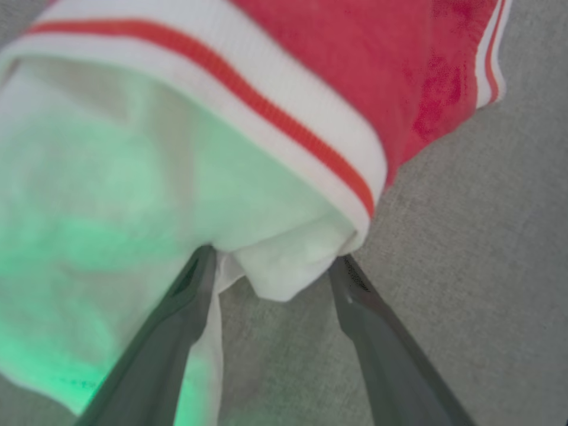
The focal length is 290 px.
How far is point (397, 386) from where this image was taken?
62 millimetres

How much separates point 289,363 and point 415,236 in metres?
0.069

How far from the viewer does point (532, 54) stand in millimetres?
125

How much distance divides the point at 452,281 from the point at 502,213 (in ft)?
0.118

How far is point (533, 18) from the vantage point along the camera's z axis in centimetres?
12.6

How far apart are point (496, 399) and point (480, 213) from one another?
7.9 cm

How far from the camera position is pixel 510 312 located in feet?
0.400

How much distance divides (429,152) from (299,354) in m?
0.095

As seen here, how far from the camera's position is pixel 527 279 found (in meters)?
0.123

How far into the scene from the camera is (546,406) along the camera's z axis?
0.125m

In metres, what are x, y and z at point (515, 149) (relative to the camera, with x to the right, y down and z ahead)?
(0.099, -0.027, 0.123)

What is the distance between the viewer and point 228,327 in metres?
0.108

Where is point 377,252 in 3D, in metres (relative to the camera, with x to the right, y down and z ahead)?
(0.036, 0.015, 0.115)

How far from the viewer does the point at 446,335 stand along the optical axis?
0.388 feet

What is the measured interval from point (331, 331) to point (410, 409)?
0.055 meters

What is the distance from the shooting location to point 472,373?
0.120m

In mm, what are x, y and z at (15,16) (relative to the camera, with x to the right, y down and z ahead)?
(-122, -89, 118)
